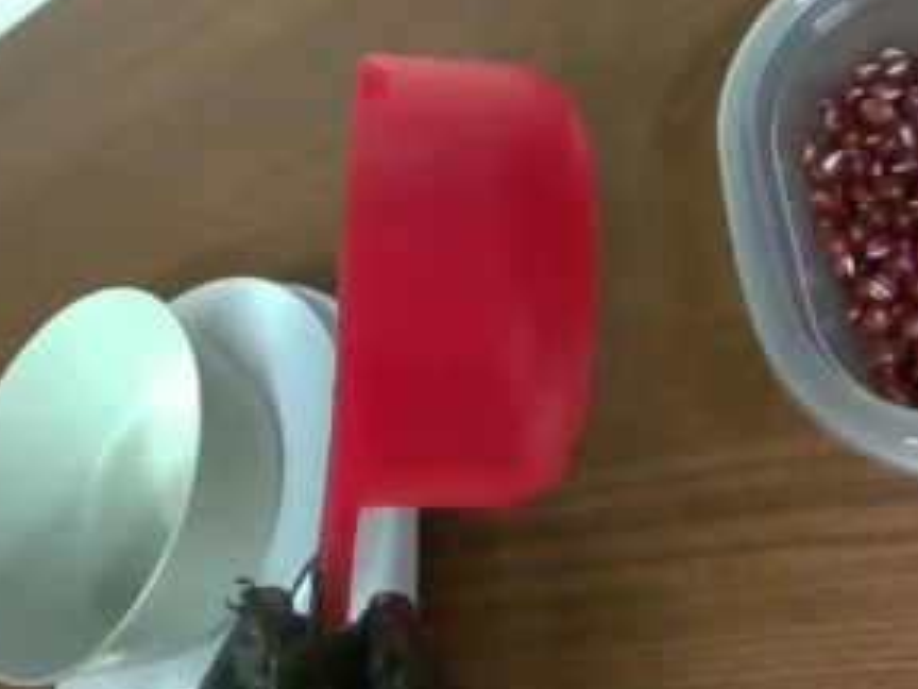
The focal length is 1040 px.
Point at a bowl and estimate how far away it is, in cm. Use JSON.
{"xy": [119, 473], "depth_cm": 36.4}
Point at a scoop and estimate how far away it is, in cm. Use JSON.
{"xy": [466, 180], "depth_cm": 9.4}
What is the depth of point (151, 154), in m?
0.52
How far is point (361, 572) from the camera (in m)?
0.30
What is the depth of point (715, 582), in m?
0.26
